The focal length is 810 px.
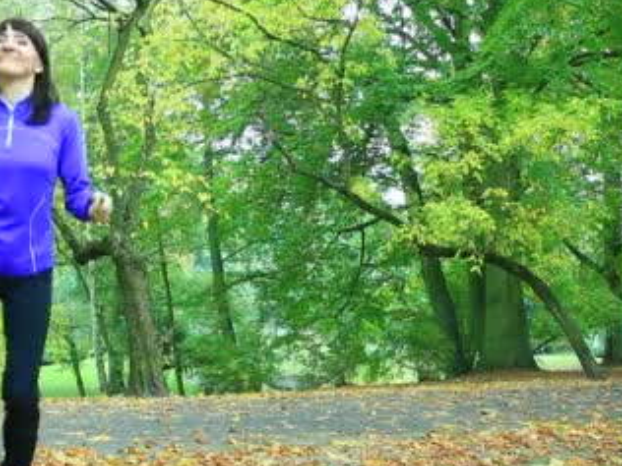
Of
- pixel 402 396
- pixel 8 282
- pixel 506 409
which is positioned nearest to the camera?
pixel 8 282

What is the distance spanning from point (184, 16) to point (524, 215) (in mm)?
5918

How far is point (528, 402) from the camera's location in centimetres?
928

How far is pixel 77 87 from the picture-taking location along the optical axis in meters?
23.3

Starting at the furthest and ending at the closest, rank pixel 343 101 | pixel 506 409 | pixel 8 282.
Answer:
pixel 343 101, pixel 506 409, pixel 8 282

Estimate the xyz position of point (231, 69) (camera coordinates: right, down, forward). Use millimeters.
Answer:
(-1310, -2661, 13311)

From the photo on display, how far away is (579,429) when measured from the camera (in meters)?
6.88

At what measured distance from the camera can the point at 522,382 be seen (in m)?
13.2

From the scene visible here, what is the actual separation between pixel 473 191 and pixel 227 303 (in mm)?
10838

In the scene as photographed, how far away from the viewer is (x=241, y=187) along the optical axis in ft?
58.4

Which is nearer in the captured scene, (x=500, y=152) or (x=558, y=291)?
(x=500, y=152)

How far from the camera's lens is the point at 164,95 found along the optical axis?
11.7m

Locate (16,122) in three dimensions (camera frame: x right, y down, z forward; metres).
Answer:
(-1.21, -0.46, 3.28)

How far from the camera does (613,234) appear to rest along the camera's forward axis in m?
20.1

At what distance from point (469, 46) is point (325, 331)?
24.4 feet

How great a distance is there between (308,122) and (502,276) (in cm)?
532

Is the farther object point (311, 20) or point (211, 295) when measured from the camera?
point (211, 295)

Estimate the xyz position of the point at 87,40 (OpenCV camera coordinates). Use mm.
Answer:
(-6008, -5189, 21614)

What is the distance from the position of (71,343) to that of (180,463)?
21.3 metres

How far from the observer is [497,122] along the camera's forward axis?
38.1ft

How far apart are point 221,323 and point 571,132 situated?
44.0 feet

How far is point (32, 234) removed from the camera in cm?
322

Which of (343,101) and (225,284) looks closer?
(343,101)
